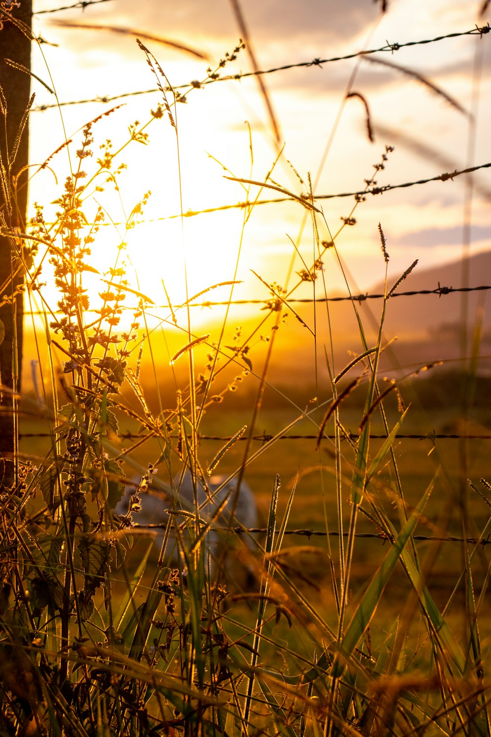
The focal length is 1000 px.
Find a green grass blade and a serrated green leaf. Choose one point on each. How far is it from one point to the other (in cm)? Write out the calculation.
Green grass blade: at (377, 588), depth: about 127.7 cm
Serrated green leaf: at (113, 482), depth: about 158.9 cm
Difference in the image plane: about 39.2 cm
Depth difference = 158.9 - 127.7 = 31.2 cm
Total distance = sqrt(difference in the image plane^2 + depth difference^2) = sqrt(39.2^2 + 31.2^2) = 50.1 cm
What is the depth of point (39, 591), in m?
1.527
